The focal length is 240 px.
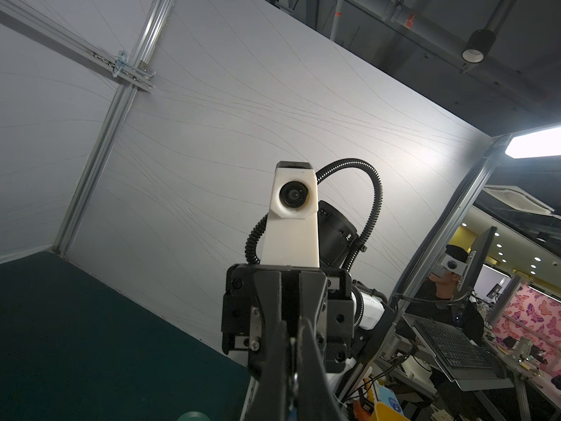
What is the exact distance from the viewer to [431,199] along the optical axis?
685 millimetres

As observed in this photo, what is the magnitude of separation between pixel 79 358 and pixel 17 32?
24.65 inches

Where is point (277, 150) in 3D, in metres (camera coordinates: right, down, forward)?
(-0.007, -0.173, 0.715)

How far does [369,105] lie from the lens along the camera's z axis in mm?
671

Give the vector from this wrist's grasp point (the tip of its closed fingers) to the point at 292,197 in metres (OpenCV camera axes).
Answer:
(0.007, -0.057, 0.082)

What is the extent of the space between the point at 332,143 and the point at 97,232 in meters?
0.805

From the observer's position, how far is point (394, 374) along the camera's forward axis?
1151mm

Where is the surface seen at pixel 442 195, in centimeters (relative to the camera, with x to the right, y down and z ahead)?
(48.0, -4.4, 68.0)

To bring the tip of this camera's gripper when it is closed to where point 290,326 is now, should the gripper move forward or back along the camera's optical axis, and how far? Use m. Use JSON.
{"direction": "forward", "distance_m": 0.087}

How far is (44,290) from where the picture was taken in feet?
2.113

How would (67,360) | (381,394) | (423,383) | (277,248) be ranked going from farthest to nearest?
(423,383) → (381,394) → (67,360) → (277,248)

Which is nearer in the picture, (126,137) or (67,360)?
(67,360)

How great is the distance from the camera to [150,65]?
721 millimetres

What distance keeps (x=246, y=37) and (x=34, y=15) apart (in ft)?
1.486

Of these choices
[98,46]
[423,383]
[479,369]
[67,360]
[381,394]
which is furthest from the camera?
[423,383]

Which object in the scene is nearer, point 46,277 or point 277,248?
point 277,248

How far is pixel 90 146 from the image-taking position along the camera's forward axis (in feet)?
2.392

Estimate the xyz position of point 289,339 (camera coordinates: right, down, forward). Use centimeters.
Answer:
(0.3, 4.3, 8.7)

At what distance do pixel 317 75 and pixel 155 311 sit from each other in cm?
87.5

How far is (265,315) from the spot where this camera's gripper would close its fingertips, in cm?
4.6

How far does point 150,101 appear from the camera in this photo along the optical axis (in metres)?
0.735

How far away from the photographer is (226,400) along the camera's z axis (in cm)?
63.3

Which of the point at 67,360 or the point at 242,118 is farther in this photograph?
the point at 242,118

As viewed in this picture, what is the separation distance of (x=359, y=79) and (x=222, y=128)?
0.428 m

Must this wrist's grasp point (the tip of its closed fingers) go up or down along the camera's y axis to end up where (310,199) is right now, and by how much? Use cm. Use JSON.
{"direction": "up", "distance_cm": 5.5}

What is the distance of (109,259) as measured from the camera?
812mm

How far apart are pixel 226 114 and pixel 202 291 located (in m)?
0.535
